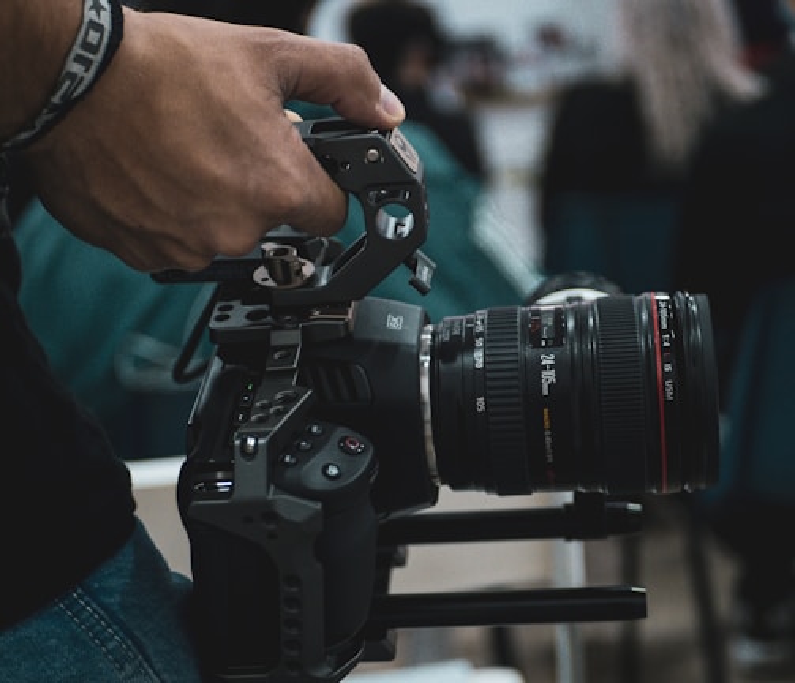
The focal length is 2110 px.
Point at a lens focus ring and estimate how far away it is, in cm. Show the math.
Position in the image: (504, 402)
Edges: (501, 309), (509, 492)
Apparent size = sqrt((509 - 501)^2 + (492 - 309)^2) = 183 px
True size ≈ 7.1 cm
Depth = focal length * true size / apparent size = 2110 * 7.1 / 183 = 81.9 cm
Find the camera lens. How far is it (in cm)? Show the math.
Position in the image: (576, 397)
Edges: (430, 403), (715, 391)
Apparent size = sqrt((715 - 430)^2 + (403 - 391)^2) = 285 px
True size ≈ 11.0 cm
Depth = focal length * true size / apparent size = 2110 * 11.0 / 285 = 81.4 cm
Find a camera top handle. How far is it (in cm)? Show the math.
Position in the image: (372, 250)
Edges: (163, 282), (419, 162)
Apparent size = sqrt((419 - 163)^2 + (282 - 162)^2) = 283 px
True size ≈ 10.6 cm
Depth = focal length * true size / apparent size = 2110 * 10.6 / 283 = 79.0 cm
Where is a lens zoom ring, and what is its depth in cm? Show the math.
Position in the image: (621, 394)
Edges: (615, 296), (626, 490)
Apparent size = sqrt((626 - 615)^2 + (490 - 296)^2) = 194 px
True size ≈ 7.5 cm
Depth = focal length * true size / apparent size = 2110 * 7.5 / 194 = 81.6 cm
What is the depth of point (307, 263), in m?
0.817
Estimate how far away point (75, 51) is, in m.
0.710
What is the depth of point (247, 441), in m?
0.775
